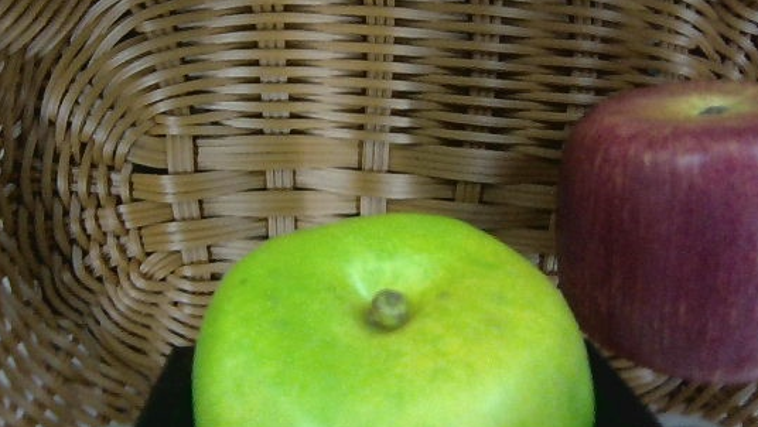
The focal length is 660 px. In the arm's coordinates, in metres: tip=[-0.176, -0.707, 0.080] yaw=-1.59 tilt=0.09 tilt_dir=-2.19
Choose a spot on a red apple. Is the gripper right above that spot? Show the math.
Red apple: at (668, 217)
Spot straight below the gripper: (352, 273)
Gap right in the image ≈ 0.076 m
Gap up in the image ≈ 0.031 m
Image right, in the arm's axes = (cos(yaw), sin(yaw)) = (cos(-1.59), sin(-1.59)) = (-0.019, -1.000)
Image up, in the arm's axes = (-sin(yaw), cos(yaw)) = (1.000, -0.019)
Move = gap right × image right + gap up × image up = 0.076 × (-0.019, -1.000) + 0.031 × (1.000, -0.019) = (0.030, -0.077) m
Target = tip + move = (-0.176, -0.707) + (0.030, -0.077) = (-0.146, -0.784) m
Distance to move = √(0.030² + (-0.077)²) = 0.083 m
Lined up (within 0.02 m)? 0.083 ≥ 0.02, so no
